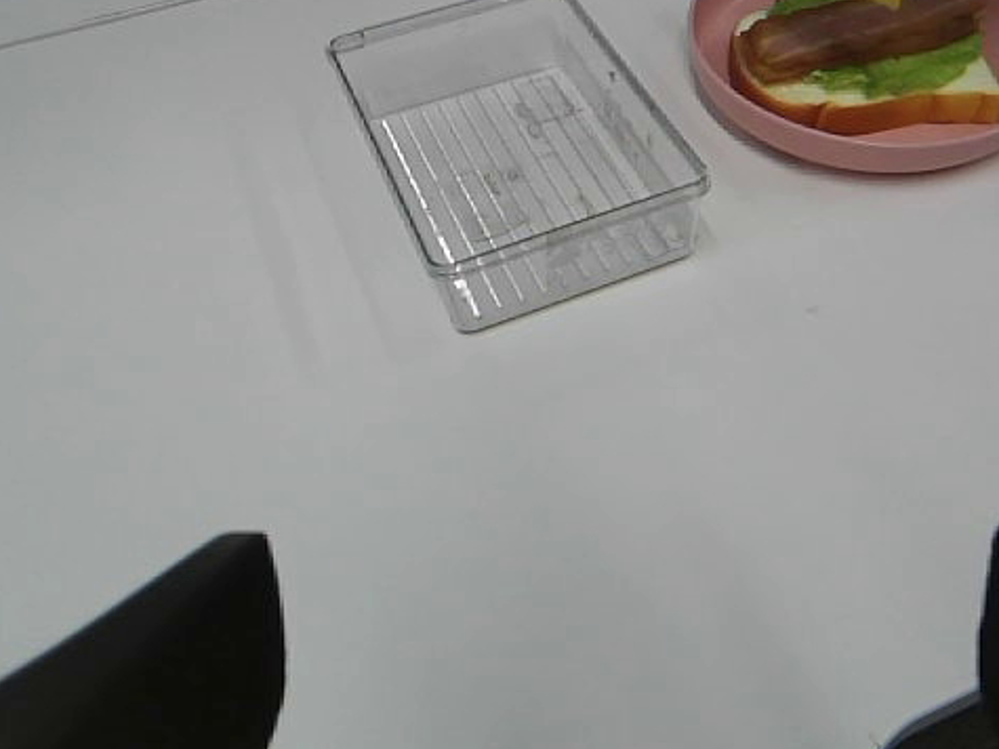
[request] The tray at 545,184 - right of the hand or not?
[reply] No
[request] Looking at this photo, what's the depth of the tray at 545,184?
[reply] 537 mm or so.
